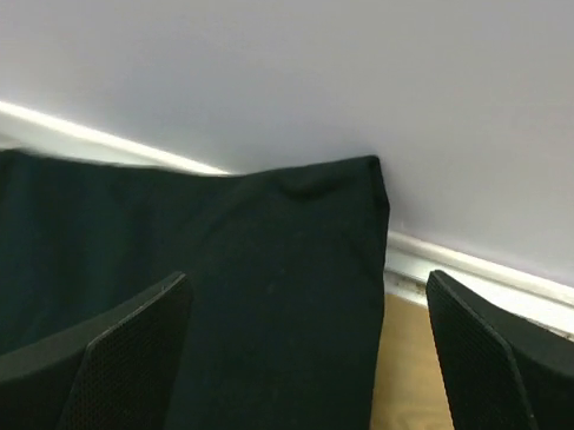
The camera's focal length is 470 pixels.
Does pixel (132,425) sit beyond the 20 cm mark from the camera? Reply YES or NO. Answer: NO
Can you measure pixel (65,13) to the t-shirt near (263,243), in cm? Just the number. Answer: 17.5
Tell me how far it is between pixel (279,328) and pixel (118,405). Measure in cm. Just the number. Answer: 15.4
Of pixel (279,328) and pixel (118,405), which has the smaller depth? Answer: pixel (118,405)
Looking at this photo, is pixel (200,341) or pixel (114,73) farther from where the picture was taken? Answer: pixel (114,73)
